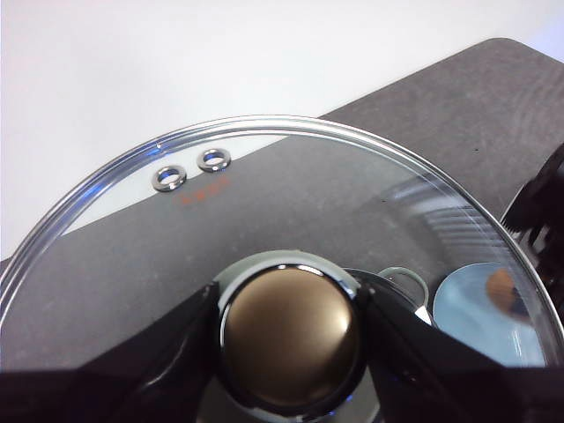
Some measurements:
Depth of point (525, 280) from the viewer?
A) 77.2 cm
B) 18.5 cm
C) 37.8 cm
B
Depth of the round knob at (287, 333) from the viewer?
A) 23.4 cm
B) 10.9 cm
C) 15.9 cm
B
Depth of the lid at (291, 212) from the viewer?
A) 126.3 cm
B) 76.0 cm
B
